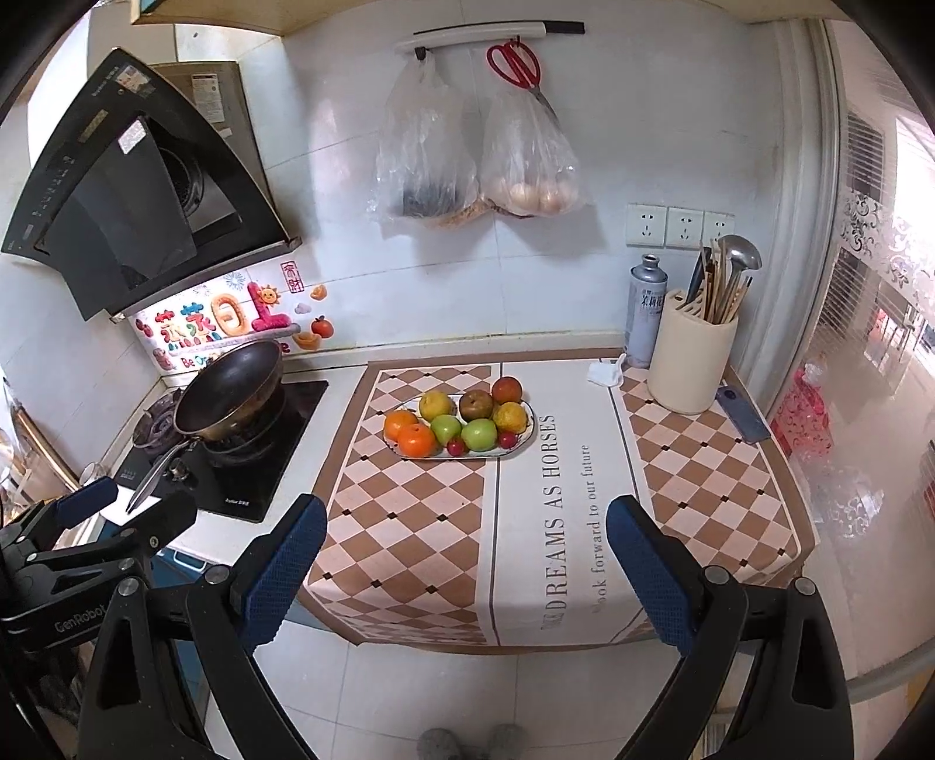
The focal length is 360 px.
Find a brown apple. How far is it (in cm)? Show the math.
Pixel: (475, 404)
Edges: (459, 408), (493, 401)
Apparent size = √((493 - 459)² + (408 - 401)²) = 35 px
Real size ≈ 6.2 cm
Depth = focal length × real size / apparent size = 360 × 6.2 / 35 = 63.8 cm
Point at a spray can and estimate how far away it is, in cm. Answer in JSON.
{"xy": [647, 280], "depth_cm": 61.2}
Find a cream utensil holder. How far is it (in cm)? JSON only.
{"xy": [693, 349], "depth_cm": 53.4}
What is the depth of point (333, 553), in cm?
51.5
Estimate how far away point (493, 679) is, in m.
0.905
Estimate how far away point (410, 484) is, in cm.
60.5
